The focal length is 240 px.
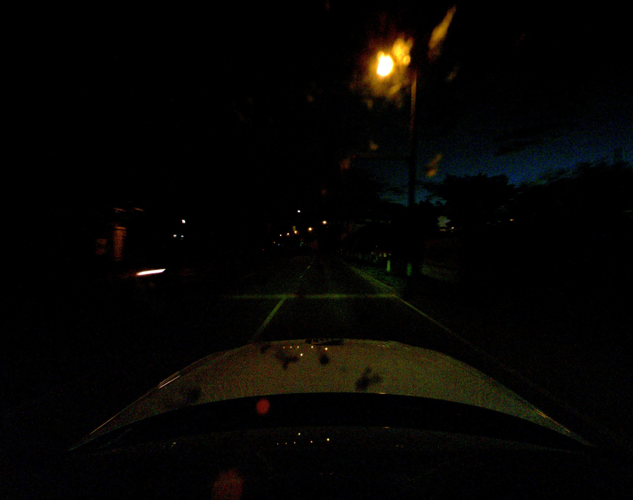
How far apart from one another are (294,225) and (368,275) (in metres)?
38.7

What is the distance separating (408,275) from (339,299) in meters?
5.66

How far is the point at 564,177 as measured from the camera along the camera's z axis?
1740 centimetres

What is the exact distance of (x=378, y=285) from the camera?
31.6 ft

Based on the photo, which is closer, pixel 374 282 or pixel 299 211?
pixel 374 282

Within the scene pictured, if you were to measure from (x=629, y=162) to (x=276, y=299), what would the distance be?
22.6 metres

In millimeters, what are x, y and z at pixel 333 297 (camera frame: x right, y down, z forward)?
(384, 1493, 7364)

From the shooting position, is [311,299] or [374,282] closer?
[311,299]

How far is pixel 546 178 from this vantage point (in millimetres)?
18352

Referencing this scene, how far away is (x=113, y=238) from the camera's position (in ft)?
45.4

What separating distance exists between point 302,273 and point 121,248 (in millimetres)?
10542

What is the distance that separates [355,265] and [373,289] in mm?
10373

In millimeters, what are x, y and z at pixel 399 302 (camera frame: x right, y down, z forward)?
(2221, 1499, 6688)

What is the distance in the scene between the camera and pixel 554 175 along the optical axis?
1837 centimetres

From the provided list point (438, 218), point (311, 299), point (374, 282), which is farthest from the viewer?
point (438, 218)

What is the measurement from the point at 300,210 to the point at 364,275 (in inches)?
1172

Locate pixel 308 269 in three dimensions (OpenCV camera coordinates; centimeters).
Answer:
(-89, 151, 1736)

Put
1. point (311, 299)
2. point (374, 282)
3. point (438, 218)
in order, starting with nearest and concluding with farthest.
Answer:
1. point (311, 299)
2. point (374, 282)
3. point (438, 218)

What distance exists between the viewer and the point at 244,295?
7812mm

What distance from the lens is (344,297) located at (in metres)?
7.34

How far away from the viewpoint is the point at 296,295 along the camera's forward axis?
25.6 ft

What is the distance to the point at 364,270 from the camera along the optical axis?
15.2m
